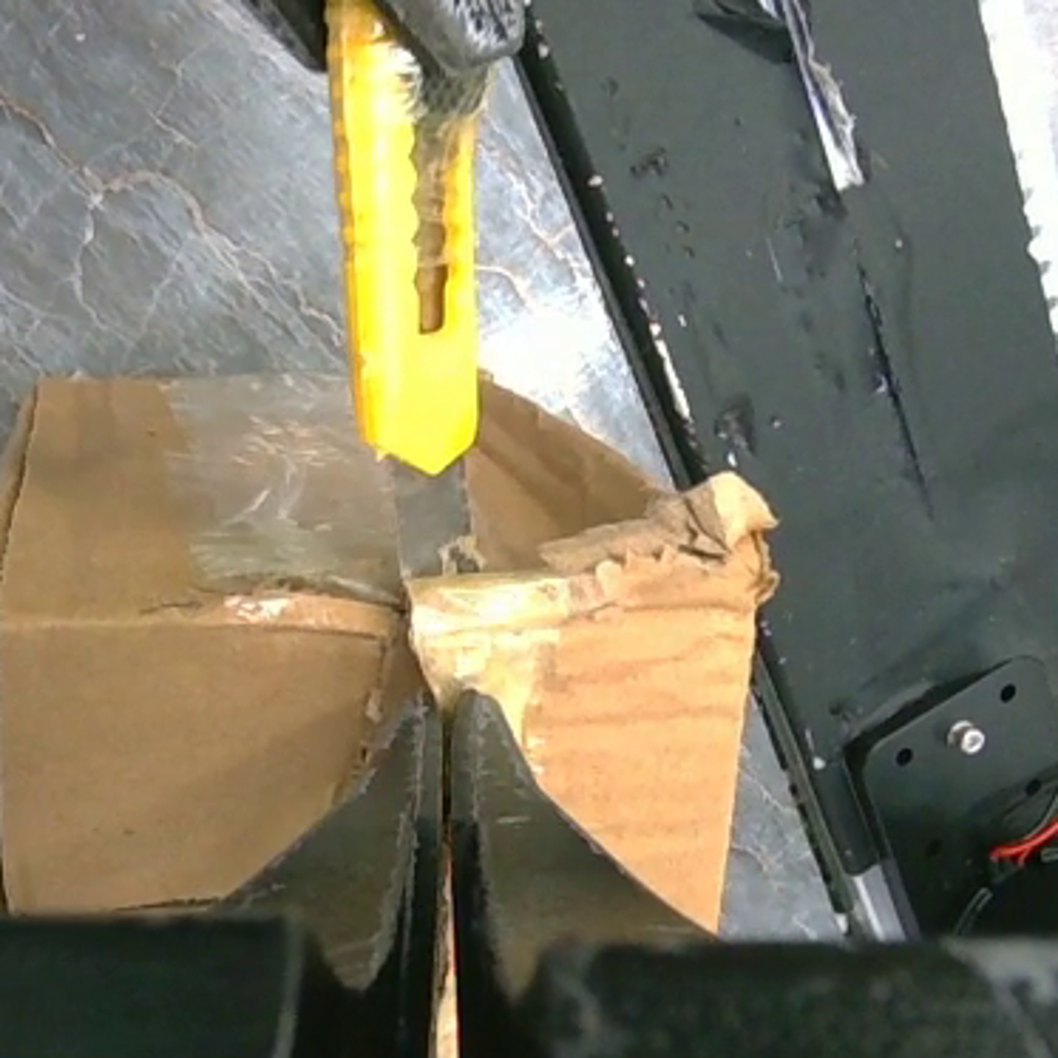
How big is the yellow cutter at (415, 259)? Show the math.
Real span ≈ 5.1 cm
Edge pixels: (403, 45), (428, 473)
Span in the image = sqrt((428 - 403)^2 + (473 - 45)^2) = 429 px
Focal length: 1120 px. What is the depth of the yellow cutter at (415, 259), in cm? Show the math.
Depth = focal length * real span / span in the image = 1120 * 5.1 / 429 = 13.3 cm
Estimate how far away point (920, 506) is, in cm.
32.8
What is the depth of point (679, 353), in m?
0.295
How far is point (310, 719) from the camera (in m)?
0.152
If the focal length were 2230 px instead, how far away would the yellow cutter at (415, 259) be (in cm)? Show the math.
Depth = focal length * real span / span in the image = 2230 * 5.1 / 429 = 26.5 cm
